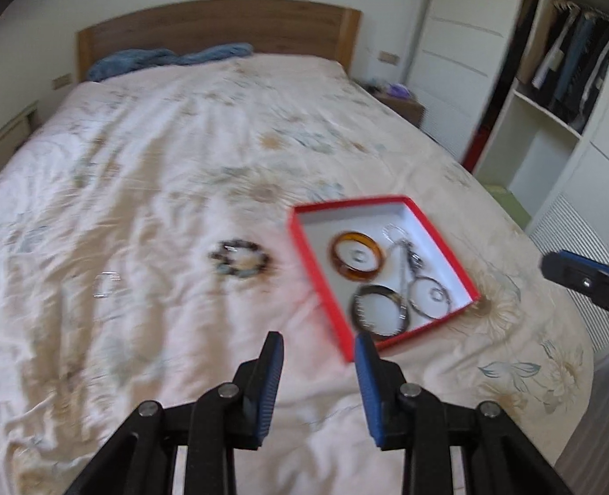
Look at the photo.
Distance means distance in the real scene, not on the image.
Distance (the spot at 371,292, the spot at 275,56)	137.8cm
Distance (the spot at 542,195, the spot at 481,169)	51.2cm
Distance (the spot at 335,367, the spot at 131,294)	25.5cm
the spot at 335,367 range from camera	25.6cm
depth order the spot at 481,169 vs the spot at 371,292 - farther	The spot at 481,169
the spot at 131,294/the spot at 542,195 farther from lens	The spot at 542,195
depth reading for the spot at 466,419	5.8cm
